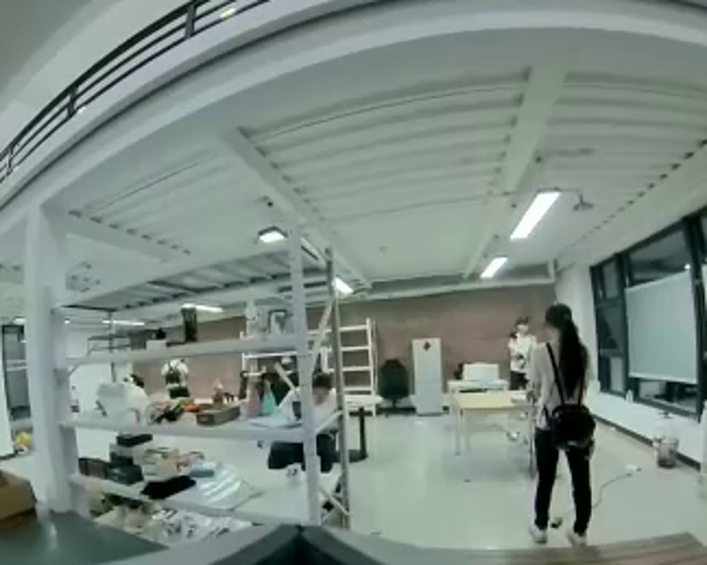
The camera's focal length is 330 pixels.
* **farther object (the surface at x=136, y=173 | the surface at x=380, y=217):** The surface at x=380, y=217
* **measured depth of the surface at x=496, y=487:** 8.7 feet
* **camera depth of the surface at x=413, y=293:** 19.0 feet
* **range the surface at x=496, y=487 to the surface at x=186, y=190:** 12.9 feet
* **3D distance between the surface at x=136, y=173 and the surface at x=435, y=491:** 12.4 feet
